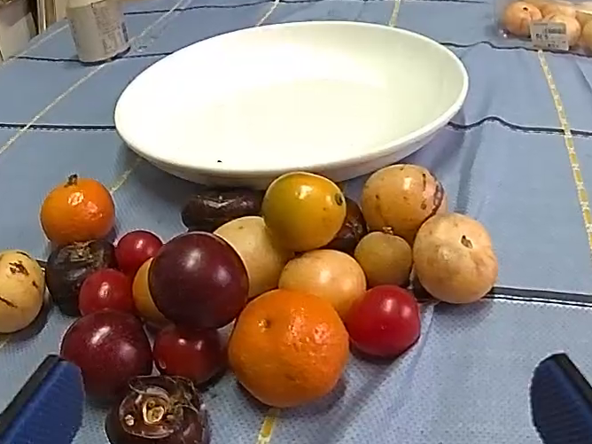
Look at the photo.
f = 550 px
Of the large orange near [286, 351] and the white plate near [336, 98], the one nearer the lens is the large orange.
The estimated width of the large orange near [286, 351] is 1.8 inches.
Judging by eye, the white can near [94, 7] is 21.7 inches from the camera.
